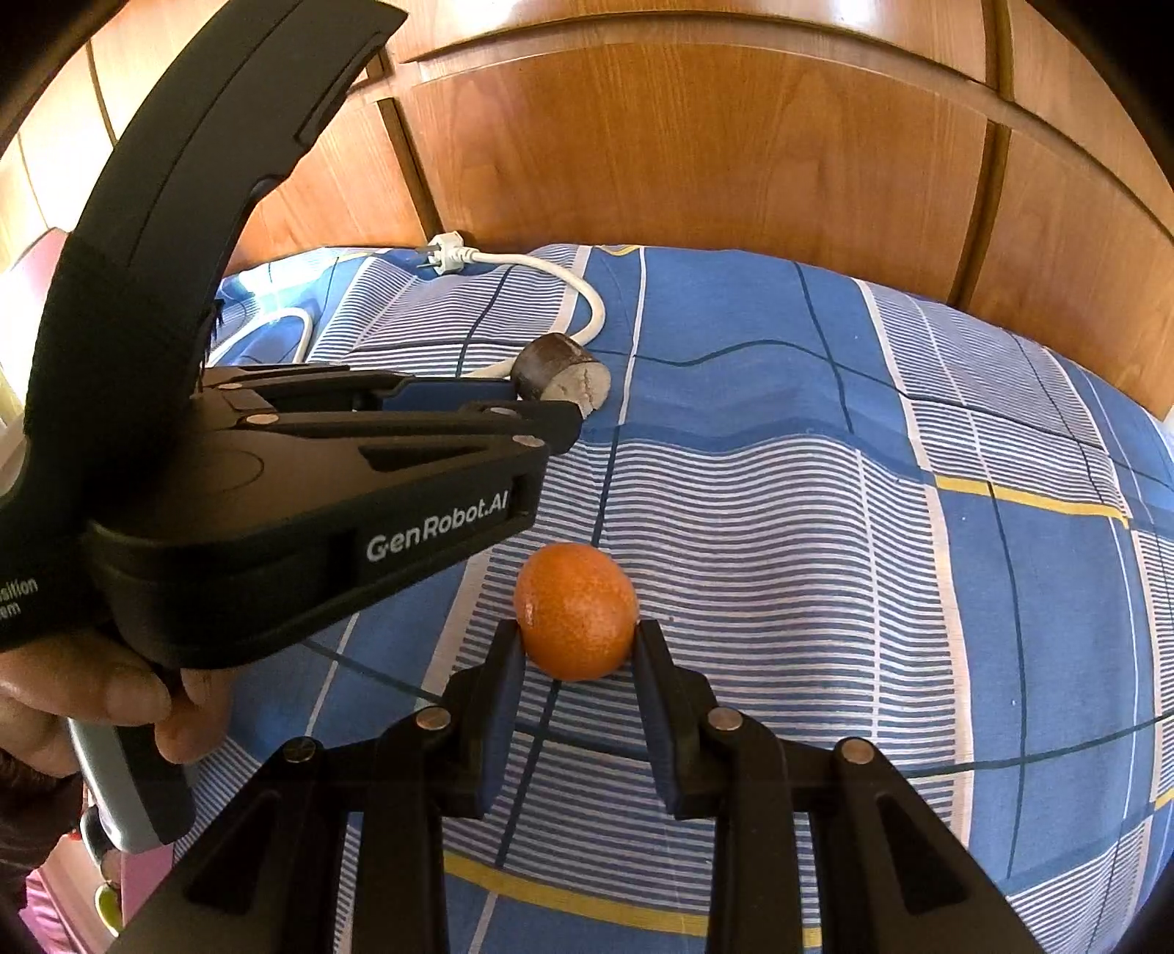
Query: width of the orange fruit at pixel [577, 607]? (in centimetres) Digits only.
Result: 3.1
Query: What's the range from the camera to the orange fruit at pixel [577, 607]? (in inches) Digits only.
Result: 4.2
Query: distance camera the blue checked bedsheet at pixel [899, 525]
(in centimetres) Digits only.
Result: 12.7
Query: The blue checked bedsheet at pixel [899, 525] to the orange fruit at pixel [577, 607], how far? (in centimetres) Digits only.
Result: 11.4
